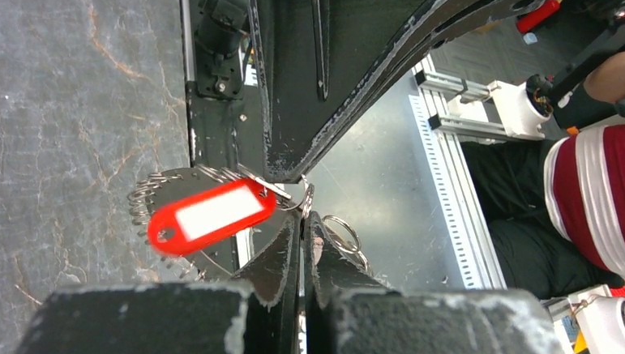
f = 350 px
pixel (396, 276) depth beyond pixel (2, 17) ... 16.1 cm
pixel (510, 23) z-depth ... 353.3 cm
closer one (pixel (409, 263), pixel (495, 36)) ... pixel (409, 263)
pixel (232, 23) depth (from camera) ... 45.5 cm
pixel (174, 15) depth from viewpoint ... 52.4 cm
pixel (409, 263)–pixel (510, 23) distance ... 386.6 cm
